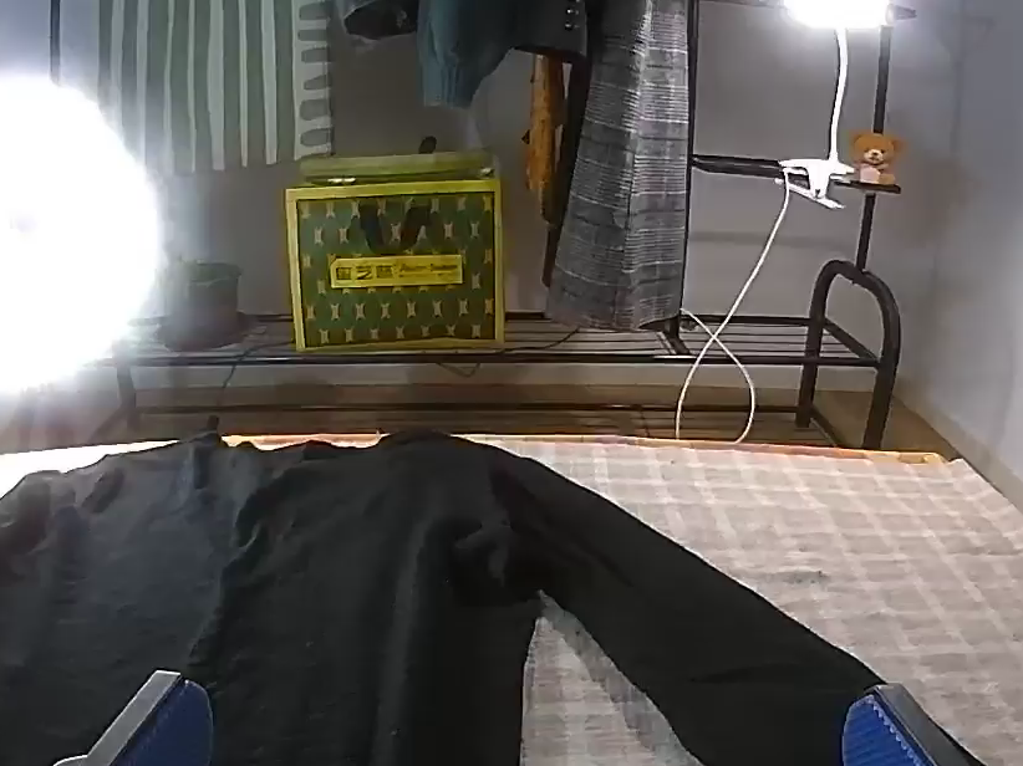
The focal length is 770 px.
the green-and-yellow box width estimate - 32.8 cm
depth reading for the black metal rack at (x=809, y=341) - 146.2 cm
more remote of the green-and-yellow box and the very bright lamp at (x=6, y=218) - the green-and-yellow box
